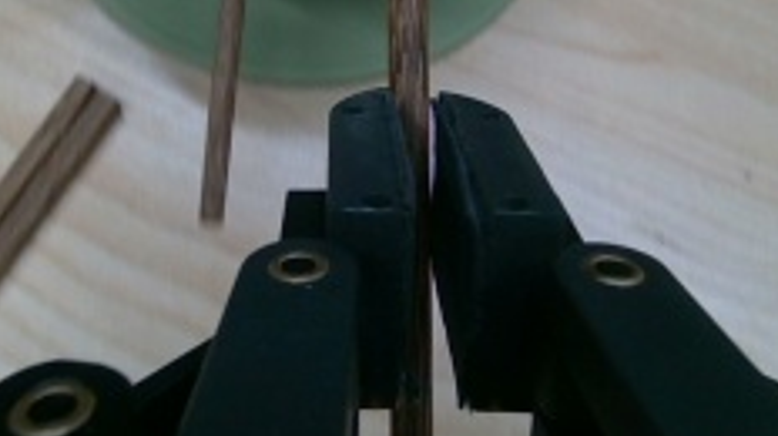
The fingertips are 0.082 metres off the table.
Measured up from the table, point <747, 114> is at 0.000 metres.
